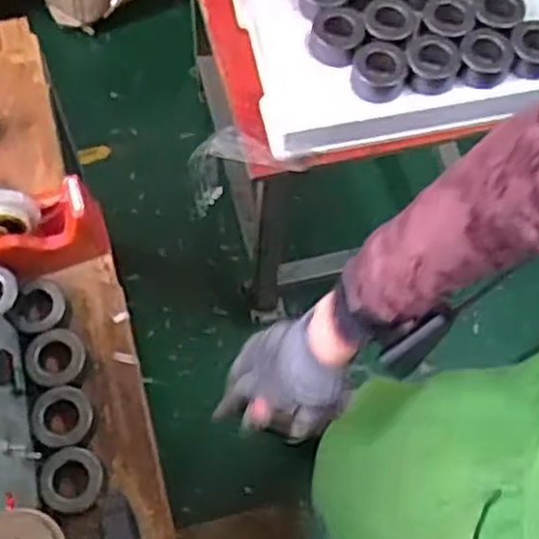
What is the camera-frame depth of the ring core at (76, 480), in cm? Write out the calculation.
Edges: (71, 446), (71, 515)
Real size across the line of sight ≈ 6.8 cm
Size in pixels = 515 - 446 = 69 px
Focal length ≈ 770 px
Depth = focal length × real size / size in pixels = 770 × 6.8 / 69 = 75.9 cm
